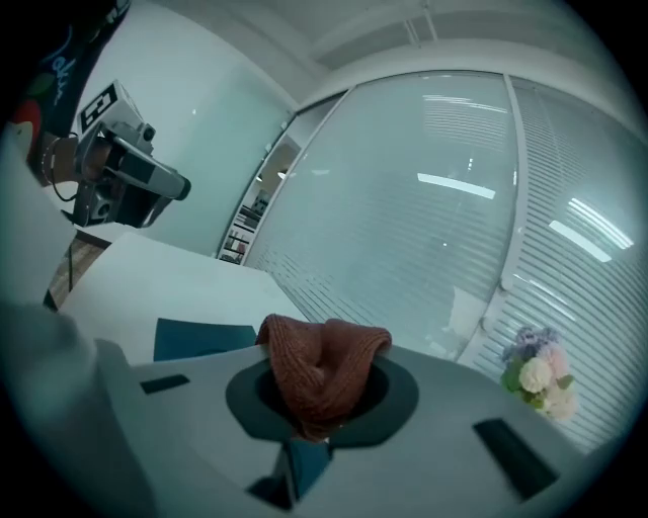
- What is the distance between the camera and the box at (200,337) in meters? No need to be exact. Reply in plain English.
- It's 0.16 m away.
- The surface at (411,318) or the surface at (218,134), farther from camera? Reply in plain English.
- The surface at (218,134), it's more distant.
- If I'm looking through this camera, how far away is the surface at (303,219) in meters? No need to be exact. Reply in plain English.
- I'd say 0.71 m.
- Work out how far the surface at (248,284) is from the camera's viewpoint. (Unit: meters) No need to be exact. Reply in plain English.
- The camera is 0.51 m from the surface at (248,284).
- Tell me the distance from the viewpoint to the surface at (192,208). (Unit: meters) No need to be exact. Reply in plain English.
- 1.19 m or so.
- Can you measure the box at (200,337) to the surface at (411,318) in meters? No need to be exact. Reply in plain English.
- About 0.43 m apart.
